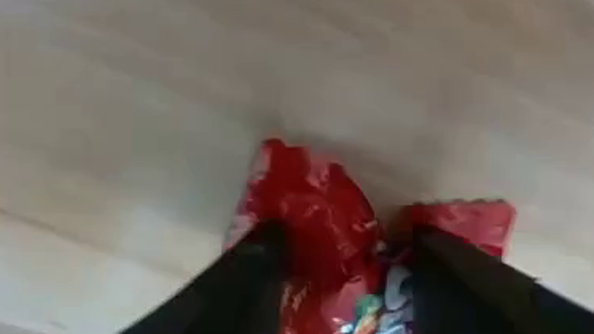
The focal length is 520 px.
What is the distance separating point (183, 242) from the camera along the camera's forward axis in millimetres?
101

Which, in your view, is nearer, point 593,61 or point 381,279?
point 593,61

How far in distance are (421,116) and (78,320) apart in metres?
0.090

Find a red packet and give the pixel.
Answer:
(335, 264)

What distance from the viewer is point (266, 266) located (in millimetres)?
82

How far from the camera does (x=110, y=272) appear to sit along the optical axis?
108 millimetres

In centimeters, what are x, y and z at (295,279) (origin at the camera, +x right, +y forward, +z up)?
(0.0, 10.0, -2.1)

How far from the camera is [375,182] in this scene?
8.9 centimetres

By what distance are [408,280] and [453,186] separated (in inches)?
0.96

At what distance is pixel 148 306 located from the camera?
0.115 metres

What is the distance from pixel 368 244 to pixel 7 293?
80mm

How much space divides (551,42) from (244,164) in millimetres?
51

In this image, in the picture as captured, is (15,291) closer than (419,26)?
No

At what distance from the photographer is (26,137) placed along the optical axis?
8.7cm

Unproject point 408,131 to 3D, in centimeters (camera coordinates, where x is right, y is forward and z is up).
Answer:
(1.8, 8.3, 0.6)

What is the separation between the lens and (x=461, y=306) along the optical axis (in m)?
0.079

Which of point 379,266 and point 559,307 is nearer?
point 559,307

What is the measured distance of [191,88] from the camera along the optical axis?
7.9 centimetres
